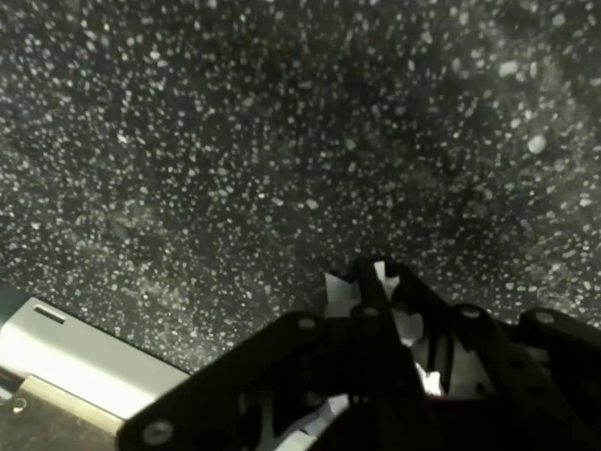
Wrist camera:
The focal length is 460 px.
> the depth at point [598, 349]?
Around 10.8 centimetres
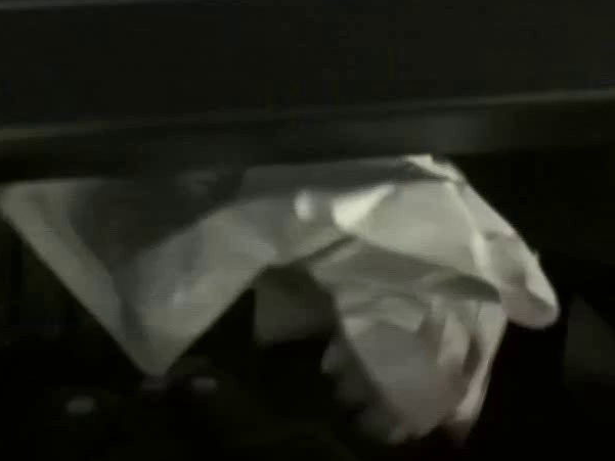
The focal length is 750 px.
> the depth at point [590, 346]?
Around 15.6 centimetres
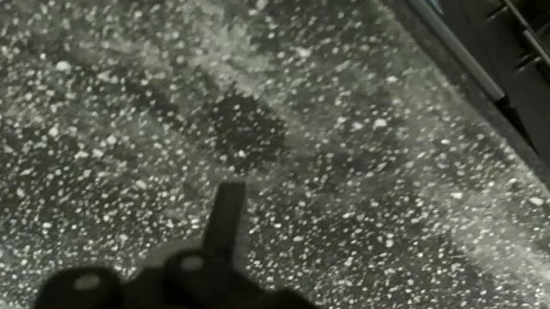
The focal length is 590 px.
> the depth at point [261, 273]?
Around 27.3 centimetres
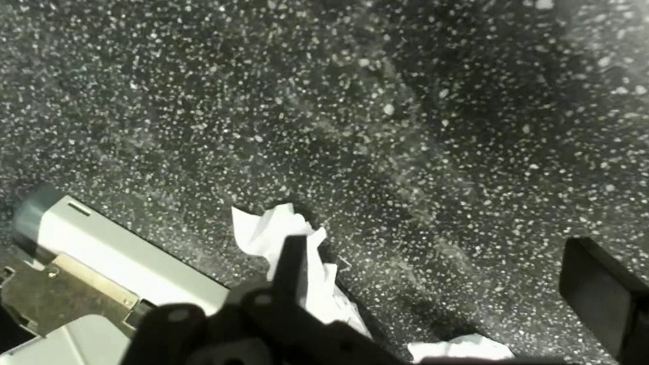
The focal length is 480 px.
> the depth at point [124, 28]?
Around 23.2 centimetres
